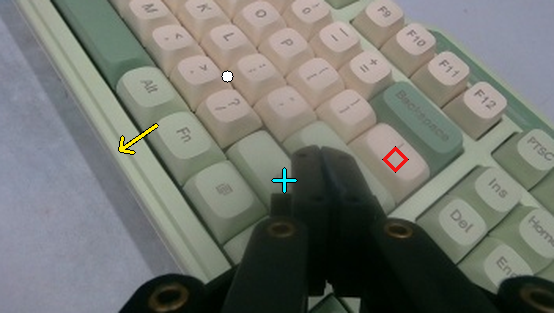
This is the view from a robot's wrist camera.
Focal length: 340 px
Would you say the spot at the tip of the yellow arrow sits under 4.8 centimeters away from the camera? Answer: no
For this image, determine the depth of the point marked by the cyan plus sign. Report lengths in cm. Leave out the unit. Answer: 10.4
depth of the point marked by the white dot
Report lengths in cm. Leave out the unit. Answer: 13.3
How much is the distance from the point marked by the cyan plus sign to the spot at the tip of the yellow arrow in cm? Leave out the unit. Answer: 5.7
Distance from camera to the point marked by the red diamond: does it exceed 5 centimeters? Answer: yes
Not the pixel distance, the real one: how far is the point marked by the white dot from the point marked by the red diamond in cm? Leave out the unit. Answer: 7.0
